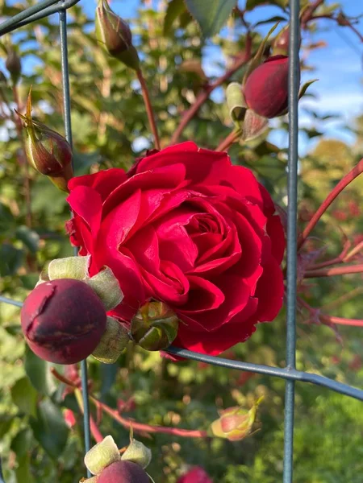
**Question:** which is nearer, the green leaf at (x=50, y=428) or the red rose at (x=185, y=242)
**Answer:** The red rose.

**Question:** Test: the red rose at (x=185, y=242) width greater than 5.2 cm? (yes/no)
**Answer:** Yes.

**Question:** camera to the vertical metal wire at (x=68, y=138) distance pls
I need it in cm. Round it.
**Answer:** 25 cm.

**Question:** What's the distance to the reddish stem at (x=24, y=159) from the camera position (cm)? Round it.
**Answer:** 45 cm.

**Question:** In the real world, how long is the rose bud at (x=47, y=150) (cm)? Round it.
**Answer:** 3 cm.

